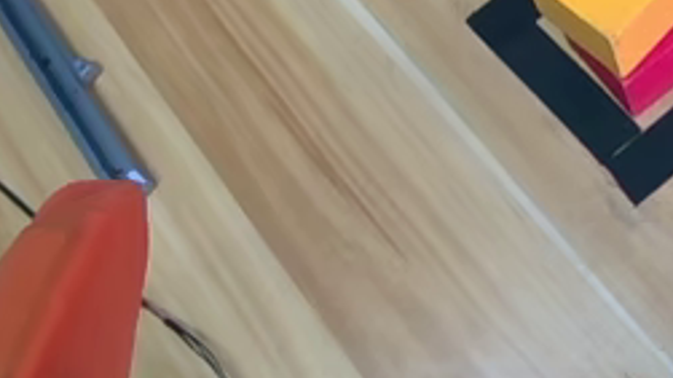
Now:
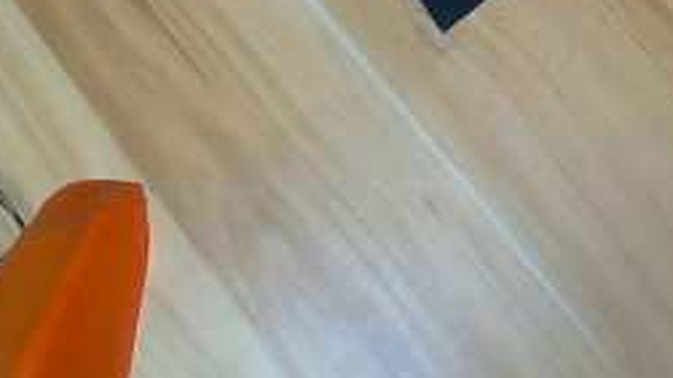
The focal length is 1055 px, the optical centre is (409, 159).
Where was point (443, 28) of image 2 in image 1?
[635, 201]
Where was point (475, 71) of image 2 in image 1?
[670, 244]
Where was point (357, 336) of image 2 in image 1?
out of view
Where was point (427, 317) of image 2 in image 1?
out of view
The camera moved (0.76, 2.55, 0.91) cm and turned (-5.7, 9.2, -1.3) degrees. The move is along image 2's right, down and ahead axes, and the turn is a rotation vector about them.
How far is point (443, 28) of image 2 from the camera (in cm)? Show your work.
Same point in image 1: (635, 201)
Lens distortion: small
Corrected for the turn = (635, 201) rotated by (5.7, -9.2, 1.3) degrees = (462, 99)
Disparity in y = 99 − 28 = 71 px
Pixels from centre = 99 − 159 = -60 px
Depth = (focal length × move down − pixels from centre × move ahead) ÷ disparity = (1055 × 2.55 − (-60) × 0.91) ÷ 71 = (2690.25 − (-54.6)) ÷ 71 = 2744.85 ÷ 71 = 38.7 cm
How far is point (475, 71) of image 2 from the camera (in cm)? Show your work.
Same point in image 1: (670, 244)
Lens distortion: small
Corrected for the turn = (670, 244) rotated by (5.7, -9.2, 1.3) degrees = (494, 142)
Disparity in y = 142 − 71 = 71 px
Pixels from centre = 142 − 159 = -17 px
Depth = (focal length × move down − pixels from centre × move ahead) ÷ disparity = (1055 × 2.55 − (-17) × 0.91) ÷ 71 = (2690.25 − (-15.47)) ÷ 71 = 2705.72 ÷ 71 = 38.1 cm
